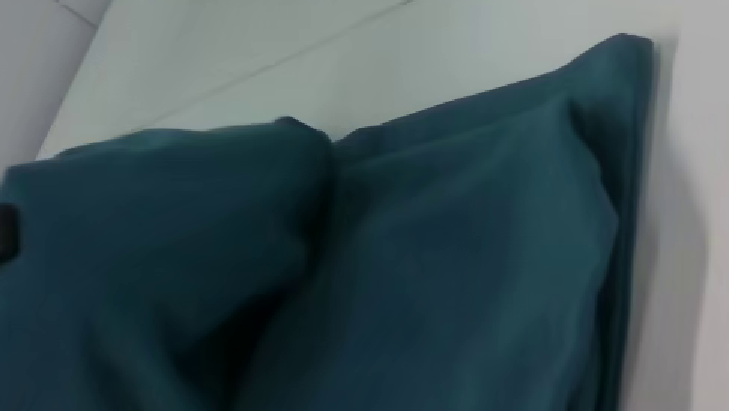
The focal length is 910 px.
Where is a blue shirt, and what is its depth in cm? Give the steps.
Position in the image: (475, 226)
Edge pixels: (20, 236), (635, 236)
Span in the image = 635 - 20 = 615 px
Real span ≈ 23.4 cm
Distance from the camera = focal length · real span / span in the image = 910 · 23.4 / 615 = 34.6 cm
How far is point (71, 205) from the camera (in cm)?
38.2
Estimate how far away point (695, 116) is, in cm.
32.3
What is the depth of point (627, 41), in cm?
36.9
